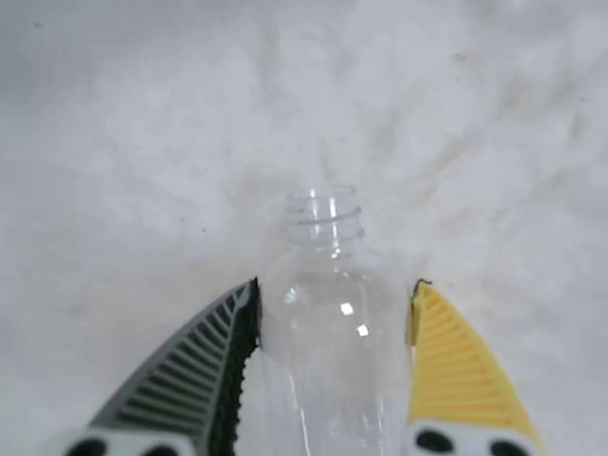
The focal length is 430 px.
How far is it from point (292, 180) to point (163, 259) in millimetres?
50

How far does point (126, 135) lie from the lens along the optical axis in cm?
13.4

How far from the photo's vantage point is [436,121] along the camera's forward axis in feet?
0.408

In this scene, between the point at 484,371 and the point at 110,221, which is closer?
the point at 484,371

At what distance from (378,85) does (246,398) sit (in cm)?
11.0

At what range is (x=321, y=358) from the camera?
13.6cm

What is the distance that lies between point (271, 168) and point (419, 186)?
0.045 m

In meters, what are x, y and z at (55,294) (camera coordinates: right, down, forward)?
(-0.085, 0.022, 0.147)

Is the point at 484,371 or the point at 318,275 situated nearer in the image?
the point at 484,371

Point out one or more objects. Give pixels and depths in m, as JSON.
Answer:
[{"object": "uncapped bottle", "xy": [329, 332], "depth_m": 0.134}]

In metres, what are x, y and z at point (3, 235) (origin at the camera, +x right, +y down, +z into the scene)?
(-0.102, 0.002, 0.144)

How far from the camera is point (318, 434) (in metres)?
0.143

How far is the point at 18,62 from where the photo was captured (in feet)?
0.435

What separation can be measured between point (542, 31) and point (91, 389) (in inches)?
7.22

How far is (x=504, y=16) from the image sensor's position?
117mm

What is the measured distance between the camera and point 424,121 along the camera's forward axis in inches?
4.91

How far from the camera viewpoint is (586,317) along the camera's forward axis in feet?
0.433

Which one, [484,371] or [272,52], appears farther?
[272,52]
